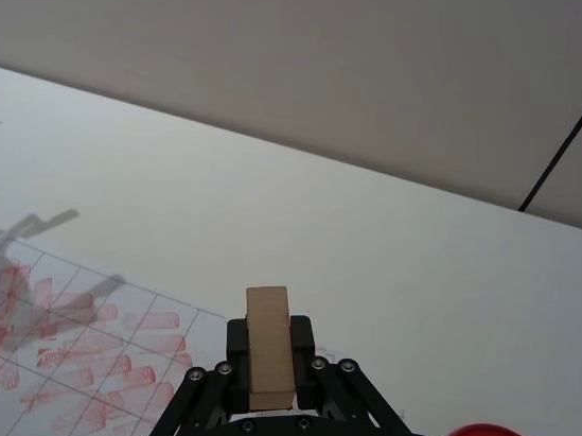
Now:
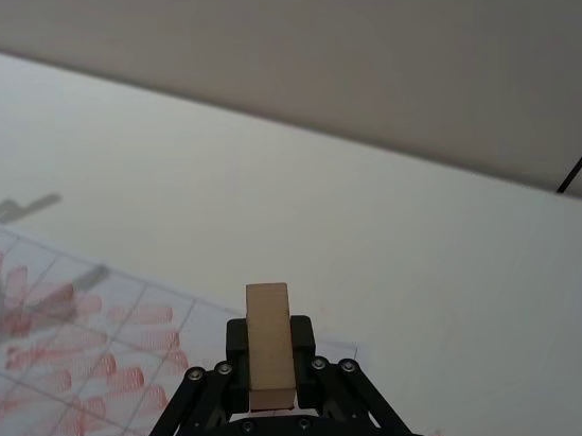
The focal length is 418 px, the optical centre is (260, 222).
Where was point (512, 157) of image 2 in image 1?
[481, 180]
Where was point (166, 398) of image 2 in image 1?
[172, 394]
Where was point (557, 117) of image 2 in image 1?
[518, 147]
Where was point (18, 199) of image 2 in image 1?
[41, 215]
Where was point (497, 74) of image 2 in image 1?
[466, 109]
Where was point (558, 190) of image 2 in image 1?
[519, 208]
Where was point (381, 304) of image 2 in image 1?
[358, 313]
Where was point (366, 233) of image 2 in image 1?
[348, 250]
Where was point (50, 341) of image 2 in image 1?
[74, 343]
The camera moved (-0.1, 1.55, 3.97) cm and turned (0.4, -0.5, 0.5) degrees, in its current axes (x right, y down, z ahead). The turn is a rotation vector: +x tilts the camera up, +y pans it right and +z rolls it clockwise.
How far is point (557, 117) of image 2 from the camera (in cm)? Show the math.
In image 1: (518, 147)
Lens distortion: small
Corrected for the turn = (518, 147) rotated by (-0.4, 0.5, -0.5) degrees = (522, 147)
Disparity in x = 522 - 557 = -35 px
Pixels from centre = 522 - 260 = 262 px
Depth = (focal length * move right - pixels from centre * move ahead) / disparity = (418 * (-0.1) - 262 * 3.97) / (-35) = (-41.8 - 1040.14) / (-35) = -1081.94 / (-35) = 30.9 cm
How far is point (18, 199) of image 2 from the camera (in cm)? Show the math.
In image 1: (41, 215)
Lens distortion: small
Corrected for the turn = (41, 215) rotated by (-0.4, 0.5, -0.5) degrees = (46, 220)
Disparity in x = 46 - 18 = 28 px
Pixels from centre = 46 - 260 = -214 px
Depth = (focal length * move right - pixels from centre * move ahead) / disparity = (418 * (-0.1) - (-214) * 3.97) / 28 = (-41.8 - (-849.58)) / 28 = 807.78 / 28 = 28.8 cm
